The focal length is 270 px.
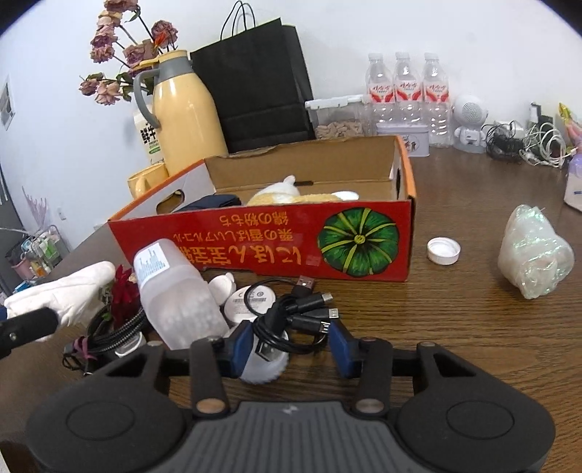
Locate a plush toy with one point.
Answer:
(287, 193)

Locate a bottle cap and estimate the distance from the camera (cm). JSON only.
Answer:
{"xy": [444, 250], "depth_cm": 20.5}

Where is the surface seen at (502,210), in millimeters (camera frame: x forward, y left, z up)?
(253, -258, 64)

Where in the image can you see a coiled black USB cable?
[291,320]

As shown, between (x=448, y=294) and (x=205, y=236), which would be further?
(x=205, y=236)

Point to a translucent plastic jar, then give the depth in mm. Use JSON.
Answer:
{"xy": [178, 295], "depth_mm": 149}

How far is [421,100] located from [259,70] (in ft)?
1.143

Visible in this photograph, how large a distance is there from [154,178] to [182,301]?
1.487 feet

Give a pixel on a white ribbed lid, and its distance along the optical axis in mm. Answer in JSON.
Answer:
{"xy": [266, 368], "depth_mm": 151}

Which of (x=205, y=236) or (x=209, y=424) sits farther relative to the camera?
(x=205, y=236)

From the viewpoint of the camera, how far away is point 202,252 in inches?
9.58

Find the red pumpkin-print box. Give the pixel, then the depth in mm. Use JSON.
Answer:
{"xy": [273, 240], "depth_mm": 209}

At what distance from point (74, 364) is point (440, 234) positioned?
0.380 meters

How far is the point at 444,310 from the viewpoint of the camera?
6.54 inches

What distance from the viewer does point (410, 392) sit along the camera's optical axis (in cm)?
12.7

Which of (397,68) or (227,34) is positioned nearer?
(397,68)

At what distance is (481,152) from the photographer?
0.450 metres

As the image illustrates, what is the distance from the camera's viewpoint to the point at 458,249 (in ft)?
0.658

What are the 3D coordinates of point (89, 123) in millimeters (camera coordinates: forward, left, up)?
(774, 837, 576)

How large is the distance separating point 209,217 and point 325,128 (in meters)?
0.382

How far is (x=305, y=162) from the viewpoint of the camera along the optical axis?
0.388 metres

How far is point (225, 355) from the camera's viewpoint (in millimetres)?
92

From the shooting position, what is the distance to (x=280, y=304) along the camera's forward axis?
160mm
